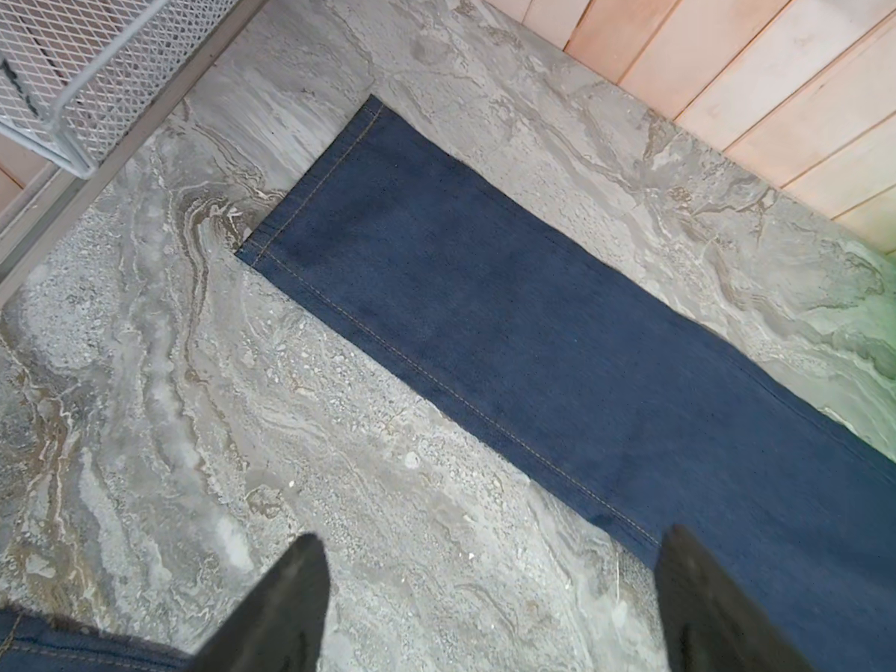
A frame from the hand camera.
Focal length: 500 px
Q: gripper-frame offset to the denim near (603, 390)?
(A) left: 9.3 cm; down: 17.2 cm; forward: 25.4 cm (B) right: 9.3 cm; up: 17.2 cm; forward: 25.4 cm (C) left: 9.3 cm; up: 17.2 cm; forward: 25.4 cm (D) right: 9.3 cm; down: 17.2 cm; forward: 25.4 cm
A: D
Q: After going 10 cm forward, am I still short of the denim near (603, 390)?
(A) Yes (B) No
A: A
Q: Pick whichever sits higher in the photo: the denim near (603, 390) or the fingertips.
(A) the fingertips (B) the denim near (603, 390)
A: B
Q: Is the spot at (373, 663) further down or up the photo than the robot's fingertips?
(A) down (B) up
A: A
